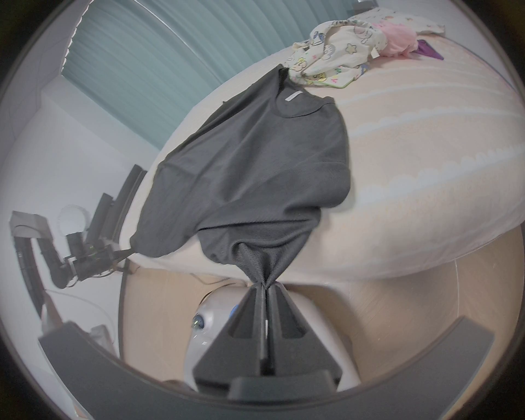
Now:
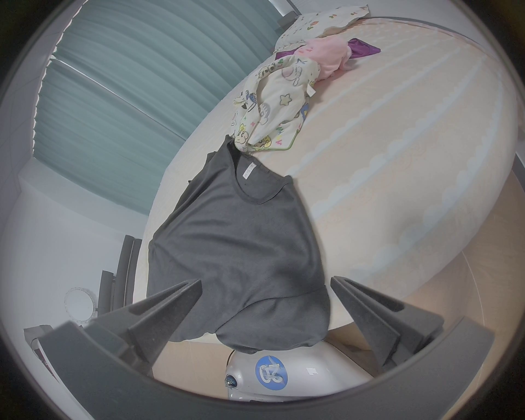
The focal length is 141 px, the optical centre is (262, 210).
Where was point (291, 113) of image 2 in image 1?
[352, 62]
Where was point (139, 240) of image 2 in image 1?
[147, 173]
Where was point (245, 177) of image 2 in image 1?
[287, 100]
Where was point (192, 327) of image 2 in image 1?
[177, 237]
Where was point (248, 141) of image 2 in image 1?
[304, 70]
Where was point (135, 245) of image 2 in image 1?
[141, 176]
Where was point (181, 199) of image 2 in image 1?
[210, 119]
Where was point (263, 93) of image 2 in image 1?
[332, 38]
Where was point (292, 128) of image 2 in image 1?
[350, 74]
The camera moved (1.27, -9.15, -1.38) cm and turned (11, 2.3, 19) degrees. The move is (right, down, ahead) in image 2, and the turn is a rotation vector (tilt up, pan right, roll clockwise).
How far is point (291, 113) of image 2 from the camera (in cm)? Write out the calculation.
In image 1: (352, 62)
Lens distortion: too large to triangulate
Depth by eye ≈ 20.6 cm
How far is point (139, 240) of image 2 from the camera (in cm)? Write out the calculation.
In image 1: (147, 173)
Lens distortion: too large to triangulate
Depth by eye ≈ 180.0 cm
